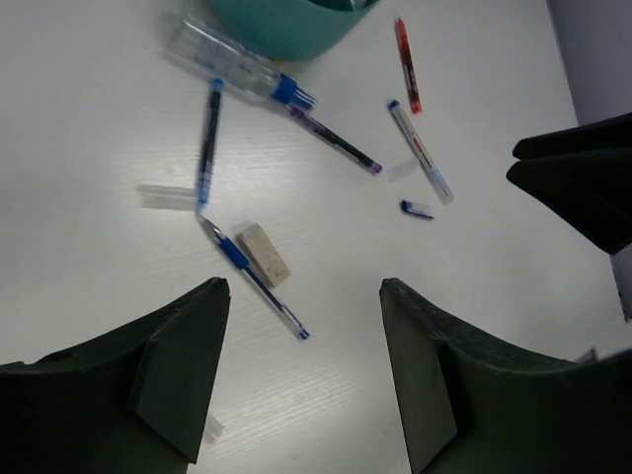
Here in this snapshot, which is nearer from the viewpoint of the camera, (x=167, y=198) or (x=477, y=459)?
(x=477, y=459)

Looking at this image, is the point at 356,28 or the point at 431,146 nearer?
the point at 356,28

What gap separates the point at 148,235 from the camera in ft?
0.944

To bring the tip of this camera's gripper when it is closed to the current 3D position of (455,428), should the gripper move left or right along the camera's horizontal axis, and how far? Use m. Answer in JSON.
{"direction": "right", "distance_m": 0.031}

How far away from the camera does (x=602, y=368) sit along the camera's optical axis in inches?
1.54

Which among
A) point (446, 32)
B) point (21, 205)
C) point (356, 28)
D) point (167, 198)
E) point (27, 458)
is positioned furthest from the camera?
point (446, 32)

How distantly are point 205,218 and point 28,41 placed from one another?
0.168 m

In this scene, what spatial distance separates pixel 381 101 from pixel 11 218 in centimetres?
35.4

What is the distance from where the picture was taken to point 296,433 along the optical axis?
1.070 feet

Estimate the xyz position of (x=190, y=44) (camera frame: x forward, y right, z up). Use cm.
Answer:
(31.1, -10.5, 16.0)

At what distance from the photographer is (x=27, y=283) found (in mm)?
246

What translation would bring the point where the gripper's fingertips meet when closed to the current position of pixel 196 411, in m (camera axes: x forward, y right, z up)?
(-0.037, -0.030, -0.033)

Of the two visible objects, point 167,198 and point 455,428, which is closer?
point 455,428

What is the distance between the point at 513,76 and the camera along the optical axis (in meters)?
0.574

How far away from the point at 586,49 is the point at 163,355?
2.828ft

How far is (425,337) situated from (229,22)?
323 millimetres

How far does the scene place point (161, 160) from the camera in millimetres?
299

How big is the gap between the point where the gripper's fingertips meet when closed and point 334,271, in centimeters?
21.9

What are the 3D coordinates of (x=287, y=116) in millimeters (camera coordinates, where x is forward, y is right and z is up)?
(363, -29, 119)

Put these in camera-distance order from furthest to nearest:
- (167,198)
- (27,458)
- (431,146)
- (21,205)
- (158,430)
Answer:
(431,146)
(167,198)
(21,205)
(158,430)
(27,458)

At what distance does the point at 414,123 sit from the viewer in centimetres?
45.1

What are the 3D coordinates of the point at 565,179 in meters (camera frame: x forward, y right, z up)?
(0.235, 0.152, 0.039)

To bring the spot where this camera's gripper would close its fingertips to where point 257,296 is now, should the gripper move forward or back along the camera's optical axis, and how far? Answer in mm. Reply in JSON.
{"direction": "forward", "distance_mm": 175}

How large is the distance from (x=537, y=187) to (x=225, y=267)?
23.3 cm

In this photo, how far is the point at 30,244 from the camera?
249mm

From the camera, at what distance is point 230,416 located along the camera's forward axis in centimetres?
30.1

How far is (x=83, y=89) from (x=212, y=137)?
0.314ft
